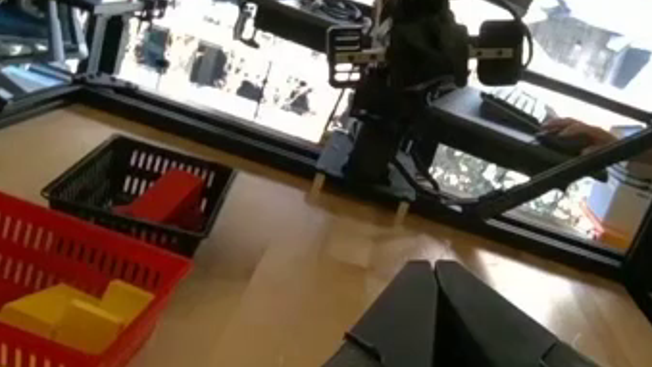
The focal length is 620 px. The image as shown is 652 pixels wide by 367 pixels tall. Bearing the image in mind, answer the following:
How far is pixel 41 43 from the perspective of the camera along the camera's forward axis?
299.6 cm

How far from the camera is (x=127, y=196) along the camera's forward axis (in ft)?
1.877

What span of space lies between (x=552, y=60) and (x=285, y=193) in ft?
9.953

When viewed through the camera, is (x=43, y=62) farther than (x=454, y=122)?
Yes

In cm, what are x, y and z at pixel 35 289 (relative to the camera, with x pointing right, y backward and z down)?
(-18.4, -40.8, 6.7)

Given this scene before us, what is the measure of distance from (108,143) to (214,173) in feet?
0.308

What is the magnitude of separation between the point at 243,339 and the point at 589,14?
11.033 feet

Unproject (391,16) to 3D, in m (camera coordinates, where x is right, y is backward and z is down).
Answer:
(0.065, -0.604, -0.163)

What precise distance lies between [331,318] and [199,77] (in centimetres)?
315.3

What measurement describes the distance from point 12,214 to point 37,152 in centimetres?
23.7

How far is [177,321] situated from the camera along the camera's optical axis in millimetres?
430

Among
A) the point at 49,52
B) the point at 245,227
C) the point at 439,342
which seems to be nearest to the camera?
the point at 439,342

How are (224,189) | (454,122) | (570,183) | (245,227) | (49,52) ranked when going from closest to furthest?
(224,189) < (245,227) < (570,183) < (454,122) < (49,52)

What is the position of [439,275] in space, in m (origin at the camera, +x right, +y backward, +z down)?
(0.018, -0.097, 0.015)

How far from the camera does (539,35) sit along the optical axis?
10.953 ft

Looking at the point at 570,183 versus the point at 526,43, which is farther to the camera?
the point at 570,183

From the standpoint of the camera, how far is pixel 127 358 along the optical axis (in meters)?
0.364

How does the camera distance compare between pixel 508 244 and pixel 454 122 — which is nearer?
pixel 508 244

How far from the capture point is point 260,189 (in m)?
0.700

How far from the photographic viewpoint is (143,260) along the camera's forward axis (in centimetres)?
39.8

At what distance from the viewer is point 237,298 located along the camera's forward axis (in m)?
0.478

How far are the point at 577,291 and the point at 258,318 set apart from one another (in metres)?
0.414

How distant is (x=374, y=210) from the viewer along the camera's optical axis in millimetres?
746
